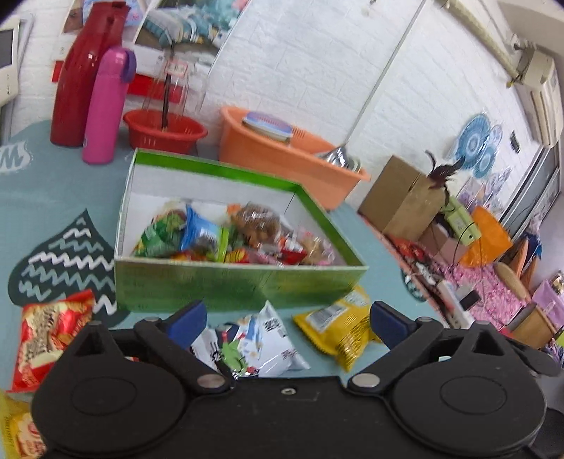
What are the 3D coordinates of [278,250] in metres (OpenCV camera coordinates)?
(-0.011, 0.010, 0.295)

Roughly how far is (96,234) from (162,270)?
0.465 feet

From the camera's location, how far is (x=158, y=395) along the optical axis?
0.165ft

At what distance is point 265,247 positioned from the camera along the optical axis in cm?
29.4

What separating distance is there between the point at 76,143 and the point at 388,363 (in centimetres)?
55.6

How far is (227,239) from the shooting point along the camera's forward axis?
0.274 metres

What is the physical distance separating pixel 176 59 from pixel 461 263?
4.545 feet

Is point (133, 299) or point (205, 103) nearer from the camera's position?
point (133, 299)

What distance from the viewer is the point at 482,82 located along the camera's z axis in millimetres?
716

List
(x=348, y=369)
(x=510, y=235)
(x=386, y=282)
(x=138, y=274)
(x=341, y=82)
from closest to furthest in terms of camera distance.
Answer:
(x=138, y=274), (x=348, y=369), (x=386, y=282), (x=341, y=82), (x=510, y=235)

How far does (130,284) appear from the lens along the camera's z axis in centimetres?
18.1

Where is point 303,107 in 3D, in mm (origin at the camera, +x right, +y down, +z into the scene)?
(38, -353, 630)

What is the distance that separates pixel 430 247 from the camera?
3.068 ft

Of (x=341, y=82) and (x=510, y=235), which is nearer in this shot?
(x=341, y=82)

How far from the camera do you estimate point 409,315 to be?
400 mm

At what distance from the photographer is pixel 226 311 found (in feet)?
0.837

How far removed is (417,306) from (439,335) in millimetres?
413

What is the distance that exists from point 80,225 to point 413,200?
0.878m

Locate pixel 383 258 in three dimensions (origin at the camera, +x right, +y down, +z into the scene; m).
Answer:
(0.198, 0.036, 0.526)

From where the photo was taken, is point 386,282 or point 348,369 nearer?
point 348,369

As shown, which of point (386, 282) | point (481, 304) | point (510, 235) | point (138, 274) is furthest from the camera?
point (510, 235)

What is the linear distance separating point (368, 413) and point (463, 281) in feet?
3.783

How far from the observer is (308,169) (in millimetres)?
452
